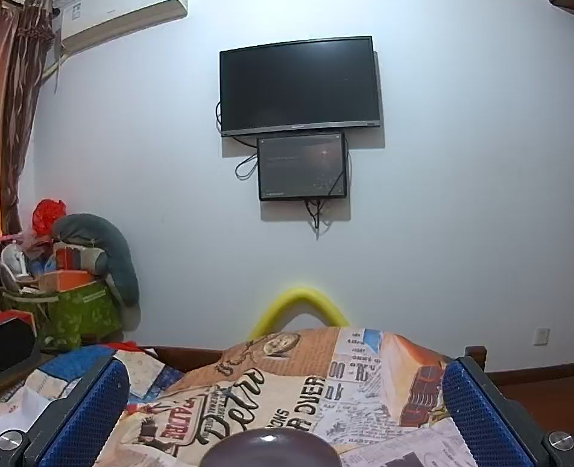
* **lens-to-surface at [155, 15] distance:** 1.7 meters
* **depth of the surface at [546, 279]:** 1.5 meters
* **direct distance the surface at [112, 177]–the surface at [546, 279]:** 2.3 meters
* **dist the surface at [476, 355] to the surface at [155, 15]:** 2.2 meters
